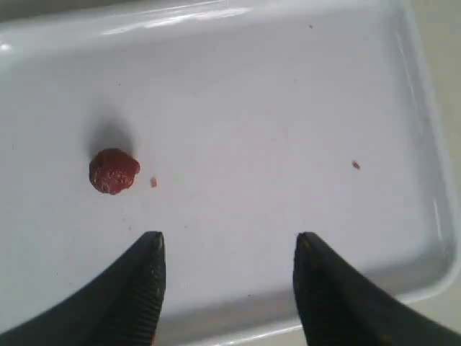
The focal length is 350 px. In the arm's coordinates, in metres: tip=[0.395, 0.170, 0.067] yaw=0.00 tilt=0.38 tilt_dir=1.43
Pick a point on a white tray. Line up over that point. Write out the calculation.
White tray: at (247, 102)
Spot straight below the gripper: (216, 216)
Error right in the image ~ 0.017 m
Error up in the image ~ 0.067 m
Image right, in the arm's axes = (cos(yaw), sin(yaw)) = (cos(0.00), sin(0.00)) = (1.000, 0.000)
Image up, in the arm's axes = (-sin(yaw), cos(yaw)) = (0.000, 1.000)
Move = error right * image right + error up * image up = 0.017 * (1.000, 0.000) + 0.067 * (0.000, 1.000) = (0.017, 0.067) m
Goal = tip + move = (0.395, 0.170) + (0.017, 0.067) = (0.412, 0.237) m
Distance to move = sqrt(0.017**2 + 0.067**2) = 0.069 m
Lined up already (within 0.02 m)? 0.069 >= 0.02, so no
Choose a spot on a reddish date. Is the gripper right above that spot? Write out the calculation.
Reddish date: at (114, 169)
Spot straight below the gripper: (216, 216)
Error right in the image ~ -0.054 m
Error up in the image ~ 0.026 m
Image right, in the arm's axes = (cos(yaw), sin(yaw)) = (cos(0.00), sin(0.00)) = (1.000, 0.000)
Image up, in the arm's axes = (-sin(yaw), cos(yaw)) = (0.000, 1.000)
Move = error right * image right + error up * image up = -0.054 * (1.000, 0.000) + 0.026 * (0.000, 1.000) = (-0.054, 0.026) m
Goal = tip + move = (0.395, 0.170) + (-0.054, 0.026) = (0.341, 0.196) m
Distance to move = sqrt((-0.054)**2 + 0.026**2) = 0.060 m
Lined up (within 0.02 m)? 0.060 >= 0.02, so no
